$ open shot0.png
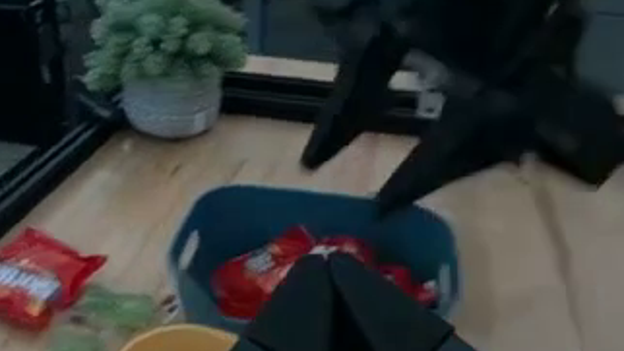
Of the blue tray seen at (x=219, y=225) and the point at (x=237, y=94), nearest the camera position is the blue tray seen at (x=219, y=225).
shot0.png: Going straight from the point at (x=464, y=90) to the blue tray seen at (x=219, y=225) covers 0.176m.
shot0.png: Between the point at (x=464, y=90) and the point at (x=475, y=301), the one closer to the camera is the point at (x=464, y=90).
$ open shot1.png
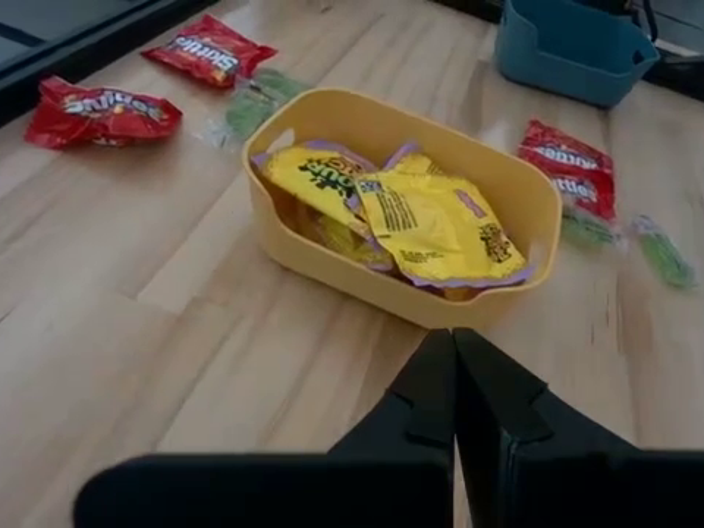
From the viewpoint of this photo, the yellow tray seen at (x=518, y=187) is 0.263m away.
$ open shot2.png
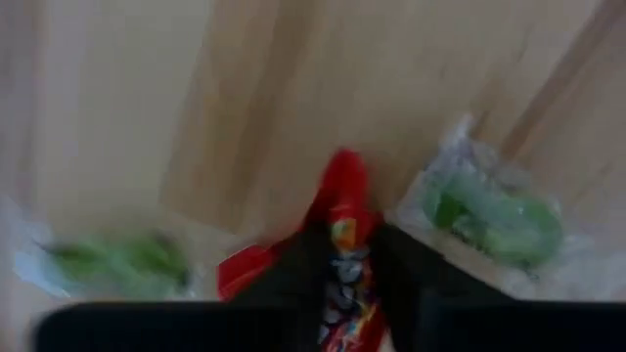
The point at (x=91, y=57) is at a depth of 0.092m.
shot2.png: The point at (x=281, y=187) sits 0.104m from the camera.
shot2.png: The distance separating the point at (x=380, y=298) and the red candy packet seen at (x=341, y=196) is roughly 0.032m.
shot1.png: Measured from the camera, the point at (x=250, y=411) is 0.206m away.
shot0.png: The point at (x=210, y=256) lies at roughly 0.391m from the camera.
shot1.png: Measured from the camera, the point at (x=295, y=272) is 0.259m away.
